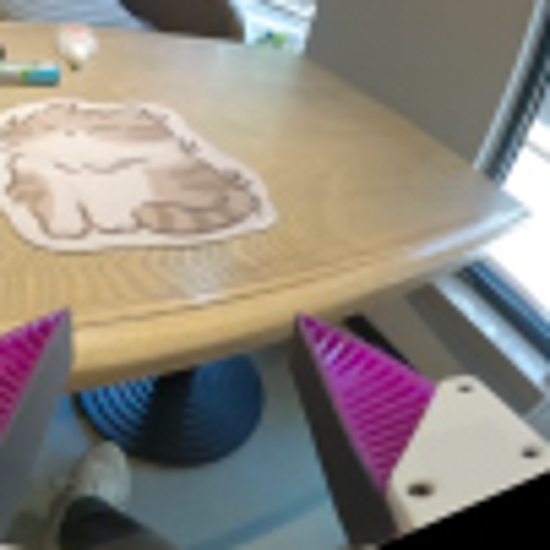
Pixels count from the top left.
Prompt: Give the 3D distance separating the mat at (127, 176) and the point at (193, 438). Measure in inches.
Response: As the crow flies, the mat at (127, 176) to the point at (193, 438) is 33 in.

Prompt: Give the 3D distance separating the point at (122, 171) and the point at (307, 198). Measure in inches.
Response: As the crow flies, the point at (122, 171) to the point at (307, 198) is 7 in.

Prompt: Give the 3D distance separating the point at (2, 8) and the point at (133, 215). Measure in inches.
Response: As the crow flies, the point at (2, 8) to the point at (133, 215) is 48 in.

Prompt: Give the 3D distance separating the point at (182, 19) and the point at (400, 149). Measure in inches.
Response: As the crow flies, the point at (182, 19) to the point at (400, 149) is 43 in.

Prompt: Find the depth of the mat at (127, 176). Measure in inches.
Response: The image puts the mat at (127, 176) at a depth of 16 in.

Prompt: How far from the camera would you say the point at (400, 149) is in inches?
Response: Relative to the camera, the point at (400, 149) sits at a depth of 27 in.

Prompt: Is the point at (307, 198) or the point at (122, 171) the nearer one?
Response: Between the point at (307, 198) and the point at (122, 171), the one that comes first in depth is the point at (122, 171).

